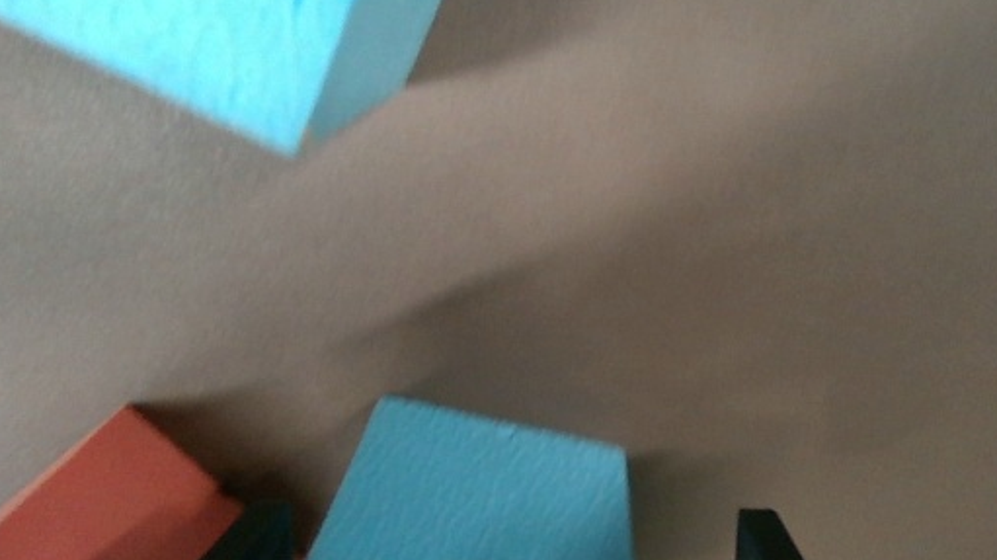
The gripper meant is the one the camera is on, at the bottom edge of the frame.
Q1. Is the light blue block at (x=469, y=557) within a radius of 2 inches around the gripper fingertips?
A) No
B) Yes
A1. B

